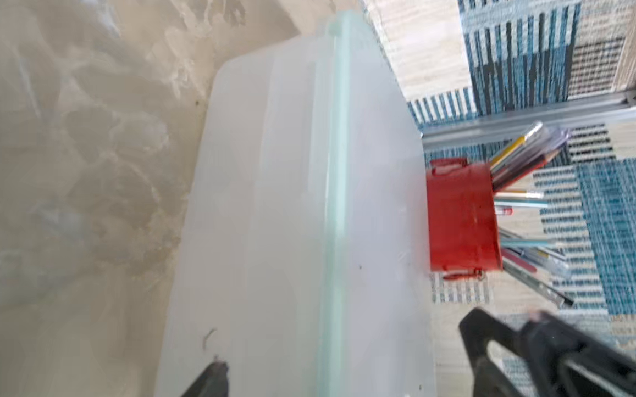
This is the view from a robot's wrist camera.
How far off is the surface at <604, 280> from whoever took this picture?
Close to 49 cm.
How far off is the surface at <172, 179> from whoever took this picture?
Close to 15 cm.
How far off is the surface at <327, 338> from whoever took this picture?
Close to 10 cm.
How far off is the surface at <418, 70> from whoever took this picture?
Close to 54 cm.
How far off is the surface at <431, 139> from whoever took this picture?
Close to 67 cm.
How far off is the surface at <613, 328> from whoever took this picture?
Close to 47 cm.
